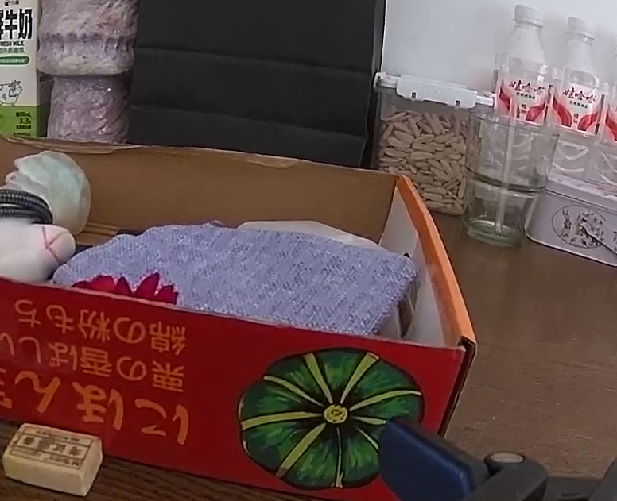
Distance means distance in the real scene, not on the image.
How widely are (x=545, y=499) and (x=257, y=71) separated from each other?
544 mm

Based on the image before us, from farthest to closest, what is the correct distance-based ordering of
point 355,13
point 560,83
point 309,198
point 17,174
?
point 560,83 > point 355,13 > point 309,198 > point 17,174

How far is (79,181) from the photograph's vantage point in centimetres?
37.1

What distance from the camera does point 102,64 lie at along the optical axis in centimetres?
60.6

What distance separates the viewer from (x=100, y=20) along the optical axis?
0.587 m

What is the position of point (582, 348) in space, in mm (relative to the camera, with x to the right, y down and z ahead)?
(180, 60, 350)

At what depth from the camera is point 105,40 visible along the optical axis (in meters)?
0.597

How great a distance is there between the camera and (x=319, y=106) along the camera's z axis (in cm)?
57.0

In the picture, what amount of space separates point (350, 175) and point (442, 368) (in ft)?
0.743

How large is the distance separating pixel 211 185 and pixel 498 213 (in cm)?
26.9

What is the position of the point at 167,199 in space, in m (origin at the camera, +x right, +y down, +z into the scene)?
(-0.097, -0.036, 0.400)

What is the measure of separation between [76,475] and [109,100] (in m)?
0.548

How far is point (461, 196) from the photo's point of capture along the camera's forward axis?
58.2 cm

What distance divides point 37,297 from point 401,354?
11.6 centimetres

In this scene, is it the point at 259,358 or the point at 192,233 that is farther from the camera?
the point at 192,233

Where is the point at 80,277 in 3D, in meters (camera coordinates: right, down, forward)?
(-0.104, 0.012, 0.256)

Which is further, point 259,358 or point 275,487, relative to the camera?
point 275,487

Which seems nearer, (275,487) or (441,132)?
(275,487)

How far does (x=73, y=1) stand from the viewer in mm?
575

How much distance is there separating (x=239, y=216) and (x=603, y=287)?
1.032 ft

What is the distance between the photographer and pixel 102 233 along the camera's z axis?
0.408m

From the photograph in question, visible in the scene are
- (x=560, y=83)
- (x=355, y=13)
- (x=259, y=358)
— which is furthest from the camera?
(x=560, y=83)

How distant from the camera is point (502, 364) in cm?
32.0
